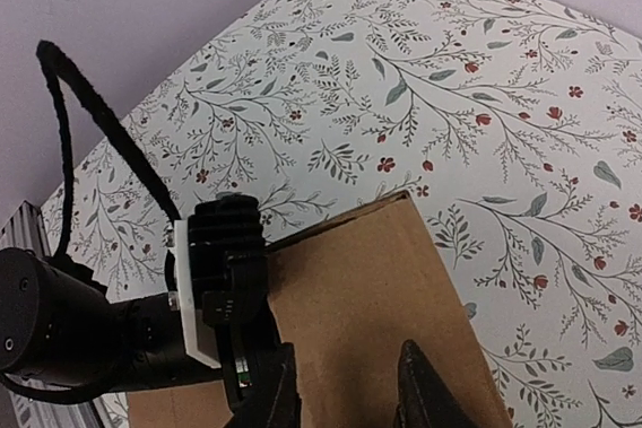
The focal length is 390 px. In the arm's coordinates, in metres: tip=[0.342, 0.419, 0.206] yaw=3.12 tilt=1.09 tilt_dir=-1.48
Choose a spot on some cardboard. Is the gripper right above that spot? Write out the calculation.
Cardboard: pixel (361, 285)
Spot straight below the gripper: (358, 364)
Offset right in the image ≈ 0.001 m
Offset up in the image ≈ 0.026 m
Image right, in the arm's axes = (cos(yaw), sin(yaw)) = (cos(3.12), sin(3.12)) = (-1.000, 0.022)
Image up, in the arm's axes = (-sin(yaw), cos(yaw)) = (-0.022, -1.000)
Move = offset right × image right + offset up × image up = 0.001 × (-1.000, 0.022) + 0.026 × (-0.022, -1.000) = (-0.002, -0.026) m
Goal = tip + move = (0.342, 0.419) + (-0.002, -0.026) = (0.340, 0.393) m
Length of the move = √((-0.002)² + (-0.026)²) = 0.026 m
Lined up (within 0.02 m)? 0.026 ≥ 0.02, so no
